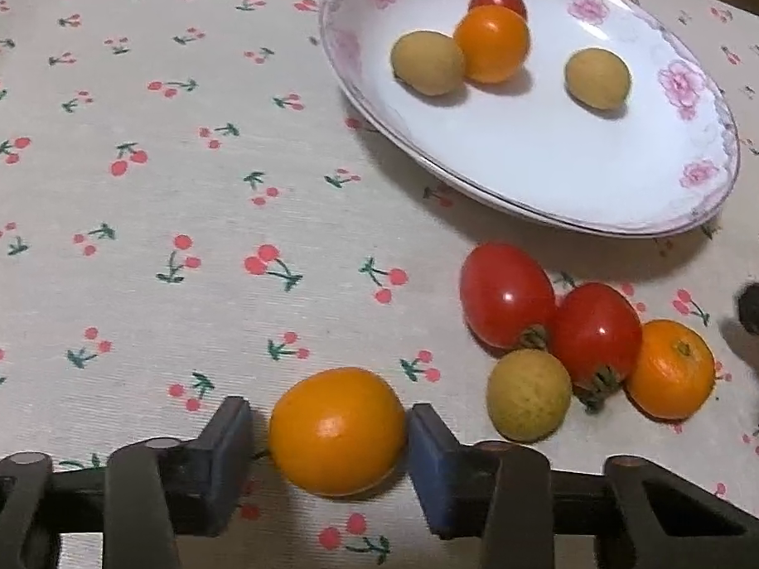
<question>Planning a pinch grasp: is the red tomato located at (506,291) narrower than the 4.7 cm finger gap?
A) No
B) Yes</question>
<answer>B)</answer>
<question>Distance, the red tomato located at (506,291) to the white flowered plate located at (649,171)?
A) 6.5 cm
B) 11.2 cm
C) 3.8 cm</question>
<answer>B)</answer>
